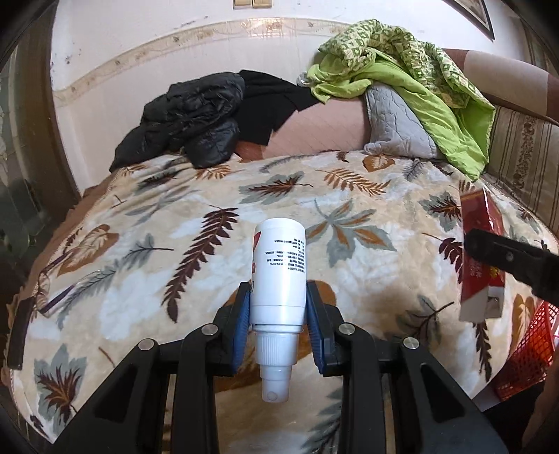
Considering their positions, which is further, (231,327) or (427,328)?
(427,328)

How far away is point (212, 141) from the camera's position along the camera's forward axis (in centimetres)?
56.3

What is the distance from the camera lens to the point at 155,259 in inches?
10.72

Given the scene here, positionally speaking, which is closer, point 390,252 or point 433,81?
point 390,252

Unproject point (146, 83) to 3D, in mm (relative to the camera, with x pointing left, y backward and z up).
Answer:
(578, -635, 655)

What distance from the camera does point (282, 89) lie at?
25.34 inches

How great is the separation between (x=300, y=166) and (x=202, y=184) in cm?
25.0

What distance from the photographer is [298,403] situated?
0.131 metres

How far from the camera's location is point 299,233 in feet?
0.384

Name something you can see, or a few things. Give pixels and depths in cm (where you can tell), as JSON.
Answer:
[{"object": "red mesh basket", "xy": [528, 349]}, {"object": "pack", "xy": [480, 214]}, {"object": "white spray bottle", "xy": [280, 272], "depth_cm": 10.2}, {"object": "green quilt", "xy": [419, 84], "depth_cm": 50.3}, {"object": "grey pillow", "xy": [395, 122], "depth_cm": 54.9}, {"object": "leaf-patterned blanket", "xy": [175, 251], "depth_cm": 29.0}]

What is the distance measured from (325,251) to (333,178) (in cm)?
24.4

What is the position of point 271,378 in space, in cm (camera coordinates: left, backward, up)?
(0.3, -8.7, -7.0)

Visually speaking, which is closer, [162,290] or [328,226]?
[162,290]

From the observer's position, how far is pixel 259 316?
0.312 ft

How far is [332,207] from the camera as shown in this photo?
1.190 feet

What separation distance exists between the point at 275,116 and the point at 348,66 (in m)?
0.342

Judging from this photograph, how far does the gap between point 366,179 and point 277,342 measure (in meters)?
0.457

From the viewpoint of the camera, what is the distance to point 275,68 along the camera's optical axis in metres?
0.740
